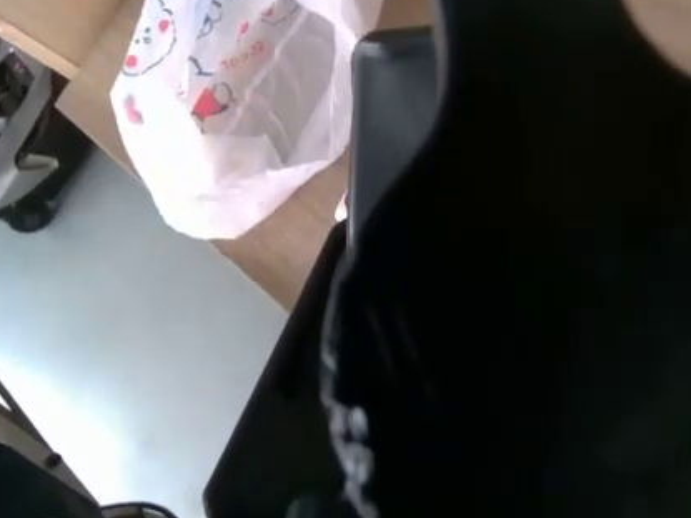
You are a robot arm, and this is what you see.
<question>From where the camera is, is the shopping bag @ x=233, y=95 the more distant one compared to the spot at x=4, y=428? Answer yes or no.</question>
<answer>yes</answer>
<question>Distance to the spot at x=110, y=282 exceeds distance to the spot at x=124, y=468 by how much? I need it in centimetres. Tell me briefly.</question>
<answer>by 25cm</answer>
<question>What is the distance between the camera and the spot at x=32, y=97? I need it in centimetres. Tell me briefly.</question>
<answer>Depth: 187cm.</answer>
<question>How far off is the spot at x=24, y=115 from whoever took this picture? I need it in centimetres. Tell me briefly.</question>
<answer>187cm or so.</answer>
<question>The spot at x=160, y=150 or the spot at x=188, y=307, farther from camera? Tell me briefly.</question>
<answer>the spot at x=188, y=307</answer>
